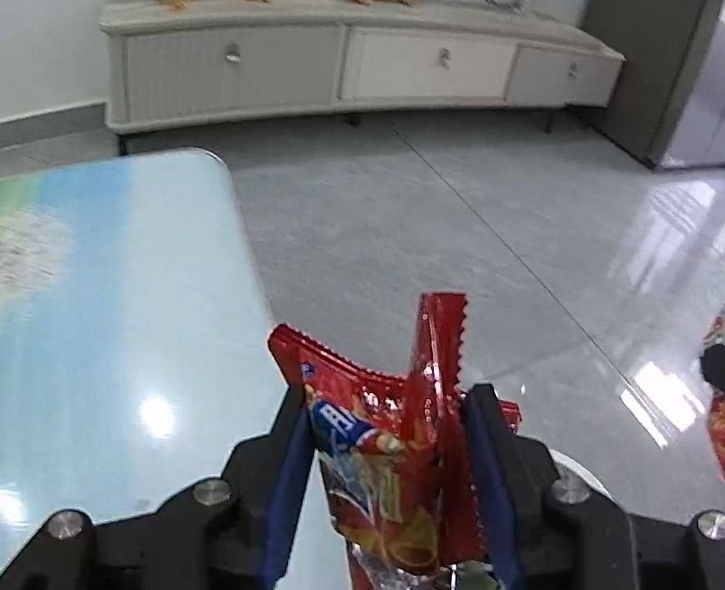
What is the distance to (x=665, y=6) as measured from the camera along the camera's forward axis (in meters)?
1.42

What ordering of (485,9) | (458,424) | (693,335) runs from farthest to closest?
(485,9)
(693,335)
(458,424)

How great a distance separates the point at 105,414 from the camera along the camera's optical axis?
0.814 feet

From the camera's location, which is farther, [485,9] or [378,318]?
[485,9]

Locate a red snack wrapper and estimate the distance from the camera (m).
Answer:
[391, 500], 0.099 m

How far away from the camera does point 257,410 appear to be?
269 millimetres

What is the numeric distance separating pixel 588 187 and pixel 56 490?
1.68m

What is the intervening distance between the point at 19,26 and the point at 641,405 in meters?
1.86

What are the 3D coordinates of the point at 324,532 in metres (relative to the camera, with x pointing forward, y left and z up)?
(0.223, 0.019, -0.115)

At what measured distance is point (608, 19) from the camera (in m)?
1.68

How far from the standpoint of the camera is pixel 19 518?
19.3cm

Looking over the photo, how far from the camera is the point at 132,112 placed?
3.713ft

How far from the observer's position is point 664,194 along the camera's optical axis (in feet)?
5.38

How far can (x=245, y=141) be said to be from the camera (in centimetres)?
141.1

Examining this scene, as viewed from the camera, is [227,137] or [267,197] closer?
[267,197]

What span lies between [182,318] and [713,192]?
2235 mm

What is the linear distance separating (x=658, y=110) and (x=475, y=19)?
2.766ft

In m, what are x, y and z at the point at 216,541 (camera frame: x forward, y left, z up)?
(0.070, 0.023, -0.039)
